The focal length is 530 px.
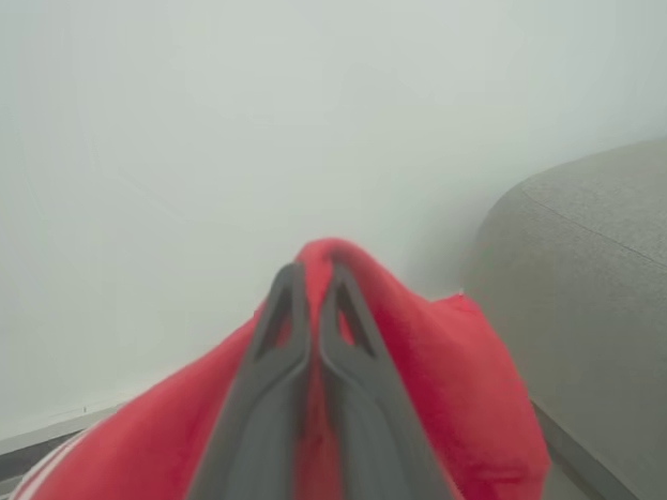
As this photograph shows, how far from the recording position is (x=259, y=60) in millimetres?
552

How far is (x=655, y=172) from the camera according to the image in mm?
573

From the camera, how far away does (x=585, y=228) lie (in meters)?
0.544

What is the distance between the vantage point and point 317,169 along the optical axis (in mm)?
654

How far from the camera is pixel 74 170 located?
53.4 centimetres

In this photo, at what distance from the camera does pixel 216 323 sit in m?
0.716

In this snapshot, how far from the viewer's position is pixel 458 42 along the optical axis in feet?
2.098

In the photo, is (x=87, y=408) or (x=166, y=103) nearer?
(x=166, y=103)

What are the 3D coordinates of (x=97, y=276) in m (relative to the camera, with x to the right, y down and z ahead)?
(-0.273, 0.031, 0.608)

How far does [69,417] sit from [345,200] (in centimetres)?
45.7

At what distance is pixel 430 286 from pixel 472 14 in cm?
42.0

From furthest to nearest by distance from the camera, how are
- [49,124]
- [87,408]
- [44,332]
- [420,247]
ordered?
1. [420,247]
2. [87,408]
3. [44,332]
4. [49,124]

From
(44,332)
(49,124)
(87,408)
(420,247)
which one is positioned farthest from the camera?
(420,247)

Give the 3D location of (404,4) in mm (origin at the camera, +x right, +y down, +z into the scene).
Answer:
(82, -283, 584)

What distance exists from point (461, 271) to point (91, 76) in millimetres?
621

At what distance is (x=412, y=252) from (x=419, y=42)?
1.030 feet

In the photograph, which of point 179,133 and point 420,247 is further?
point 420,247

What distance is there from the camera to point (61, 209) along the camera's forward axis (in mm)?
549

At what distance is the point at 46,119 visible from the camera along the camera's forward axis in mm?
497

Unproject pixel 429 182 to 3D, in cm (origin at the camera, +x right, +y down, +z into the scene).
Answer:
(13.6, -9.6, 74.2)

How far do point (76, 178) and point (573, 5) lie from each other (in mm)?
658

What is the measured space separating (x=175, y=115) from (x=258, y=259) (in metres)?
0.225

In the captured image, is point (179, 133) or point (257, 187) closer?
point (179, 133)
